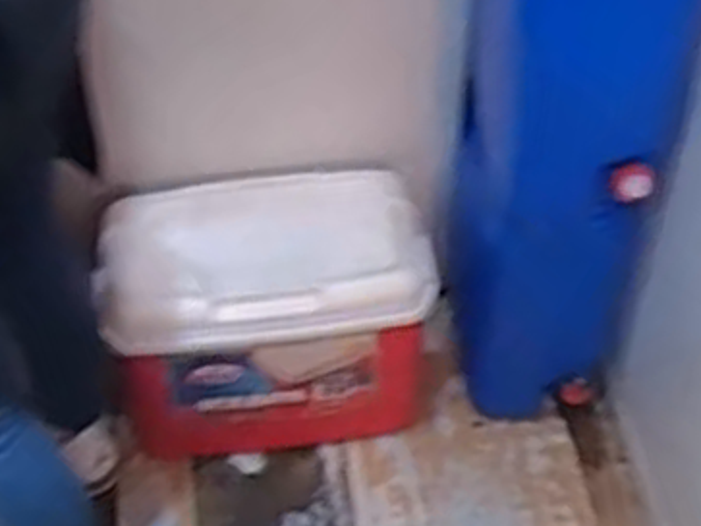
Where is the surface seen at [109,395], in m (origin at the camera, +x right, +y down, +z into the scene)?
(-0.321, 0.176, 1.628)

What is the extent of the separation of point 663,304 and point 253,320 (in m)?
0.494

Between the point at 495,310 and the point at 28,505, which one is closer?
the point at 28,505

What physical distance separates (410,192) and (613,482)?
0.460 m

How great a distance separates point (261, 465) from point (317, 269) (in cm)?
33.6

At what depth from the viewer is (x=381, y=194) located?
152.7cm

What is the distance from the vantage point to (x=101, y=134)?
1.428 meters

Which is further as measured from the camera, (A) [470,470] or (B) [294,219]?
(A) [470,470]

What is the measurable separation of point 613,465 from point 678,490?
104 mm

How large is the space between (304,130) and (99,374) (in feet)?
1.338

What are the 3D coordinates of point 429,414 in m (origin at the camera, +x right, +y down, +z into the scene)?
(0.109, 0.210, 1.722)

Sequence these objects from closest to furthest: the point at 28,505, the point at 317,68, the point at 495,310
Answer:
the point at 28,505 < the point at 317,68 < the point at 495,310

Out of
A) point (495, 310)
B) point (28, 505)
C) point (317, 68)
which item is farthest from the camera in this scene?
point (495, 310)

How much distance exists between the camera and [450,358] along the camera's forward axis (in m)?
1.714

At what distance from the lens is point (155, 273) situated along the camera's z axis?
57.80 inches

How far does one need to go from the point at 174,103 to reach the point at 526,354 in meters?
0.567

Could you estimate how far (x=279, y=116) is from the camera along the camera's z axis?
149.5 cm

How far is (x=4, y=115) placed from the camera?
1021 millimetres

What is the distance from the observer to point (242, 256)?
4.829 feet

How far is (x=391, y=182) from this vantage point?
1.548m

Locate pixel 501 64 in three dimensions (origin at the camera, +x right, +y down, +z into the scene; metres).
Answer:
(0.161, -0.213, 1.360)

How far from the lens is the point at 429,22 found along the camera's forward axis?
56.45 inches
